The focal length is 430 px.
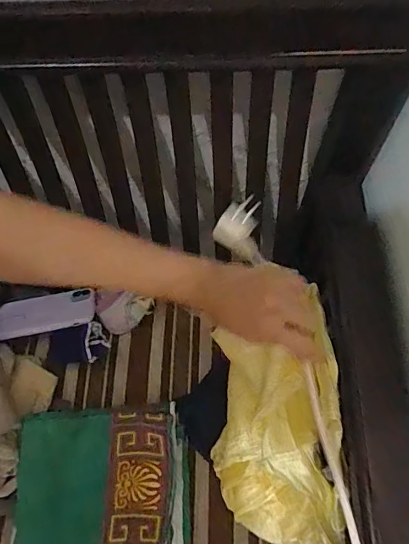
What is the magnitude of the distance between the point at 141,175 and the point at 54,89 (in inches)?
6.27

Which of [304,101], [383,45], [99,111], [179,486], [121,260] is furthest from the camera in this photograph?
[179,486]

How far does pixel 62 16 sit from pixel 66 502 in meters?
0.554

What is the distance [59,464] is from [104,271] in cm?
36.9

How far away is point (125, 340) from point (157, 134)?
31.1 centimetres

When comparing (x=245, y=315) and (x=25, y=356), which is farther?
(x=25, y=356)

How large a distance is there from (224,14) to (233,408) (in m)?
0.427

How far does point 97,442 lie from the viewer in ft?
1.900

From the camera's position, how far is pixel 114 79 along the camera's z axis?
42.3cm

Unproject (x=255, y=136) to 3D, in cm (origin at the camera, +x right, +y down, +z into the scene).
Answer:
(5.7, -15.4, 47.8)

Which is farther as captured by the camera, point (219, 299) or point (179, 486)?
point (179, 486)

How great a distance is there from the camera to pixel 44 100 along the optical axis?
46.5 cm

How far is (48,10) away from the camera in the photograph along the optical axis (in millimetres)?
353

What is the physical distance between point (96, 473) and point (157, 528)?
0.344 feet

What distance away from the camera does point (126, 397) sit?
61.3 cm

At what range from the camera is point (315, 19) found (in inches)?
14.21

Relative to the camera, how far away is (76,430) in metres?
0.582

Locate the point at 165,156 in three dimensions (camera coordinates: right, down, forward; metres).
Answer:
(-0.050, -0.150, 0.546)

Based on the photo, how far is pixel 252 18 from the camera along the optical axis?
1.179ft

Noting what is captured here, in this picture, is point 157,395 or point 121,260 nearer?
point 121,260

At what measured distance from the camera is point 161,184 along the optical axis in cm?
58.6

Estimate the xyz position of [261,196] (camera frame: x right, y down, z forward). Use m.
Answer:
(0.071, -0.096, 0.536)

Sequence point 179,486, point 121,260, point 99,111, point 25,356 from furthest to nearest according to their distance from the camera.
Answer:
1. point 25,356
2. point 179,486
3. point 99,111
4. point 121,260
